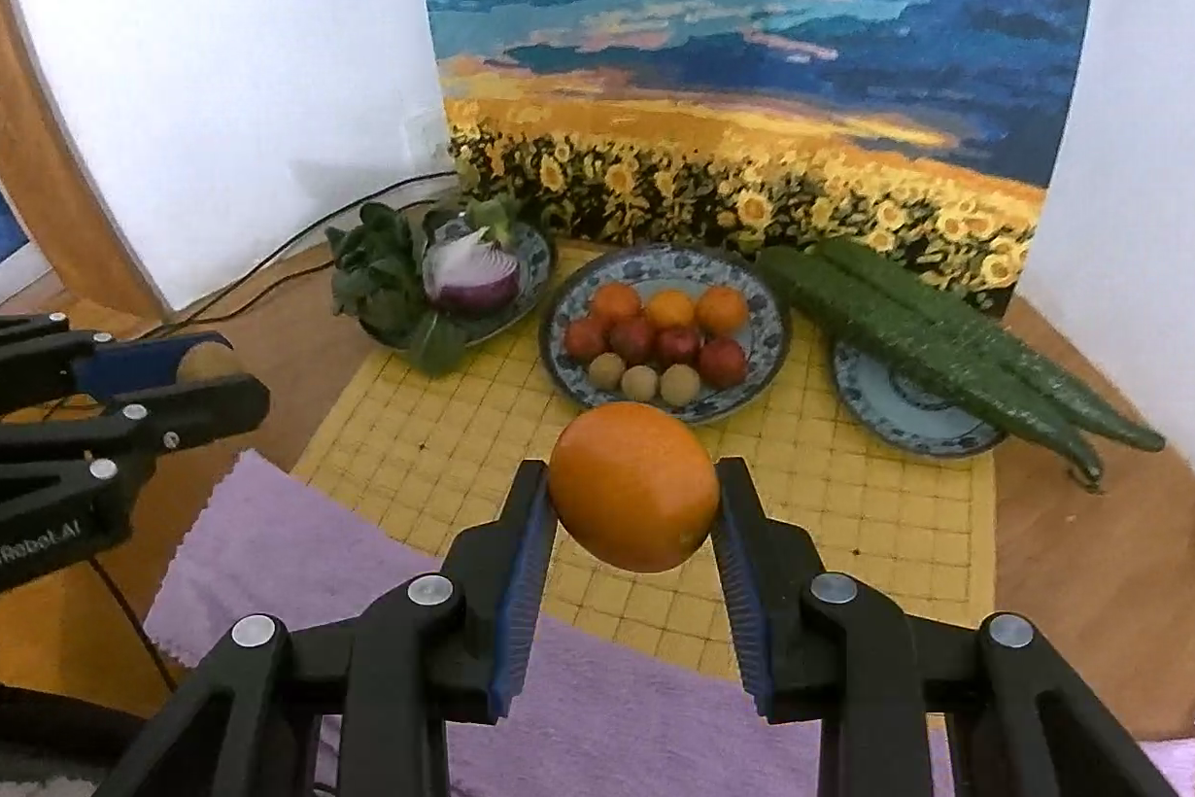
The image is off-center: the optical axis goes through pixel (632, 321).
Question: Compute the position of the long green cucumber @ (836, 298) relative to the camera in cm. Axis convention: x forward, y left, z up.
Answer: (37.4, -13.0, 1.4)

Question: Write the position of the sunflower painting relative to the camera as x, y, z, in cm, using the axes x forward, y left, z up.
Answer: (34.9, -7.1, 20.6)

